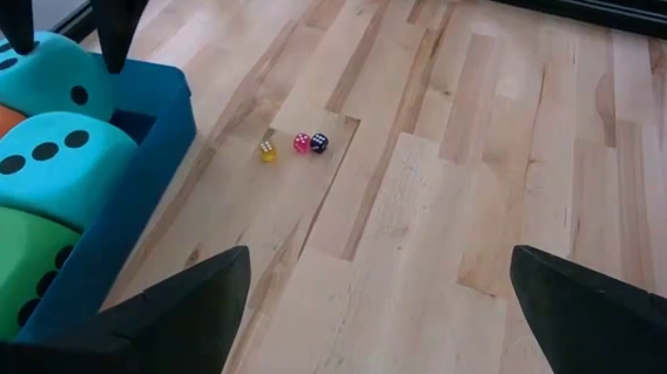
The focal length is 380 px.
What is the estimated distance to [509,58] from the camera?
0.465m

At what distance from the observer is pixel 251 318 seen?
298mm

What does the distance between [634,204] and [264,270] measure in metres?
0.353

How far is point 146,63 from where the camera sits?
0.354 meters

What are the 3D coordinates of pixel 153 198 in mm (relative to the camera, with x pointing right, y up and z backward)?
(-161, -11, -345)

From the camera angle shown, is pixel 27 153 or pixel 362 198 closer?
pixel 27 153

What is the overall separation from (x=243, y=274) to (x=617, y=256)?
0.355 metres

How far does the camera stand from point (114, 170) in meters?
0.292

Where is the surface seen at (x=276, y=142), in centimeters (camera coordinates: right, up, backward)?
(-5.8, 4.5, -39.2)

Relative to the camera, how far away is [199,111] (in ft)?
1.358

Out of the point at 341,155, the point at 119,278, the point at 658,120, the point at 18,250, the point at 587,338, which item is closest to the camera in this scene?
the point at 587,338

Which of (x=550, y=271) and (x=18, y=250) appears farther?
(x=18, y=250)

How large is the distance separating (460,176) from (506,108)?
0.115m

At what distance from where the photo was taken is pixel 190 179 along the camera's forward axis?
0.367 m

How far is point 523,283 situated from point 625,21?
1.896ft

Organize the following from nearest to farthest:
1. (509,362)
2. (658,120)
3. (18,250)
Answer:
(18,250) → (509,362) → (658,120)

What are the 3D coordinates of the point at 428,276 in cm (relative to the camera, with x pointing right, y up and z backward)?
(8.0, -7.5, -31.5)

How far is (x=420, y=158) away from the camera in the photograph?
1.249 feet

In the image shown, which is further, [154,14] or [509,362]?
[154,14]

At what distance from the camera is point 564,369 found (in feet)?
0.272

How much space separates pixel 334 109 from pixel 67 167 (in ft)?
0.809

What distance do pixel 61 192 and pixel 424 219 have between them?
28.1 cm

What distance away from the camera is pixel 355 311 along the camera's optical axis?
300mm
